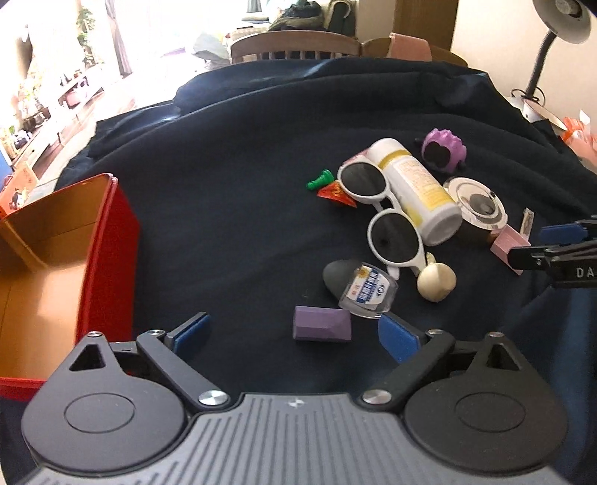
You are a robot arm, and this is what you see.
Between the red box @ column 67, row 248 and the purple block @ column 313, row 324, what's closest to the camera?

the purple block

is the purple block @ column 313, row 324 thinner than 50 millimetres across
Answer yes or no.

yes

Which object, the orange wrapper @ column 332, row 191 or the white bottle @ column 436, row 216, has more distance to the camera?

the orange wrapper

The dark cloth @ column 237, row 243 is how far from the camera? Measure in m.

0.228 metres

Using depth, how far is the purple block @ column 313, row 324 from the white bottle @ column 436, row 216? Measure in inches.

4.8 inches

